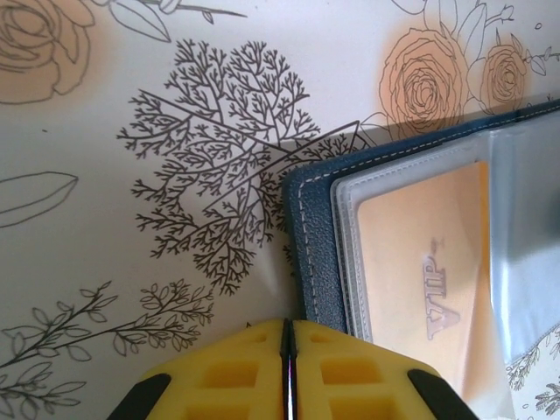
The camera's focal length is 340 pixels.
**Tell me if the spot at pixel <115, 354> is beyond 4.7 centimetres from the camera.**
yes

**Estimate how far from the lens the card holder near <313, 236> is.**
8.4 centimetres

**Out of the spot at pixel <447, 354> and the spot at pixel <356, 300>, which one is the farther away?**
the spot at pixel <447, 354>

**Is it the spot at pixel <345, 270> or the spot at pixel <79, 150> that's closer to the camera?**
the spot at pixel <79, 150>

**I'm trying to figure out if the spot at pixel <190, 161> or the spot at pixel <475, 136> is closer to the camera. Which?**
the spot at pixel <190, 161>

**What's the as-the-crow-flies distance from the card holder near <313, 236> to the spot at pixel <190, 161>?**
3.4 centimetres

